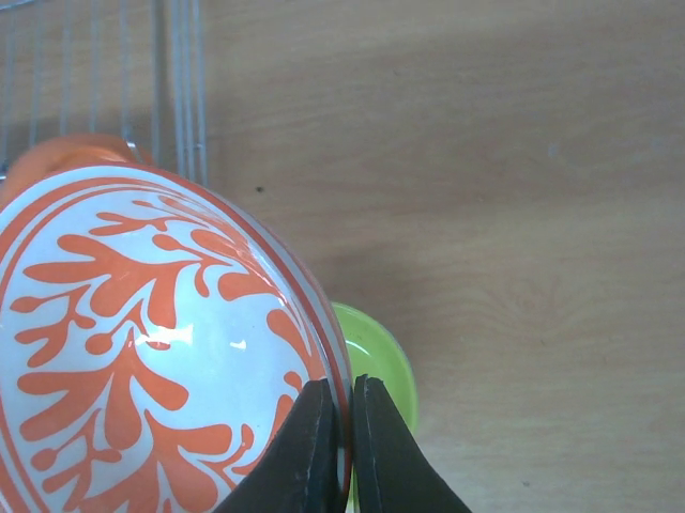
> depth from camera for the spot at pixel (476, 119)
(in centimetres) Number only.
31.5
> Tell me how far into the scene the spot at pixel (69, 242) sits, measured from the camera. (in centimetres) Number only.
12.1
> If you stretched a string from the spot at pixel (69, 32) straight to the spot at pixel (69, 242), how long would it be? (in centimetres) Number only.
41.0
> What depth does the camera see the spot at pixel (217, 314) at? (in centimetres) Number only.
13.6
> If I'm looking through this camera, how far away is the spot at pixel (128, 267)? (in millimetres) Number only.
132
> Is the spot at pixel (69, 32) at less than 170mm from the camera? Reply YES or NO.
NO
